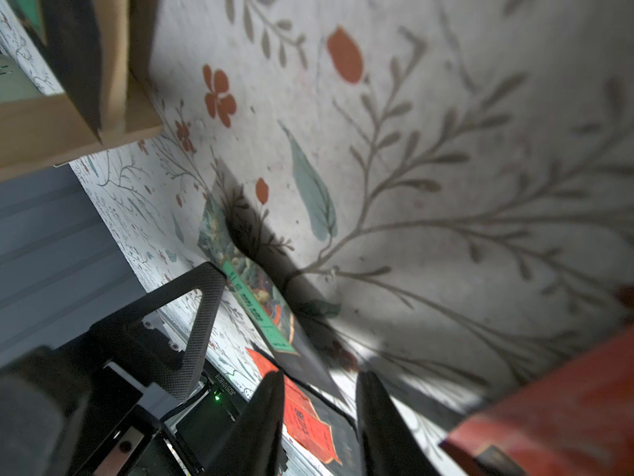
**Question:** Given the surface at <214, 375> and the surface at <98, 105>, return the one farther from the camera. Answer in a sentence.
**Answer:** Checking the surface at <214, 375> against the surface at <98, 105>, the farther from the camera turns out to be the surface at <214, 375>.

**Question:** Find the depth of the surface at <55, 331>. Answer in a sentence.
**Answer:** The distance from the camera to the surface at <55, 331> is 454 millimeters.

**Question:** Depth to the surface at <327, 426>, please. Answer in a sentence.
**Answer:** The picture puts the surface at <327, 426> at a depth of 151 millimeters.

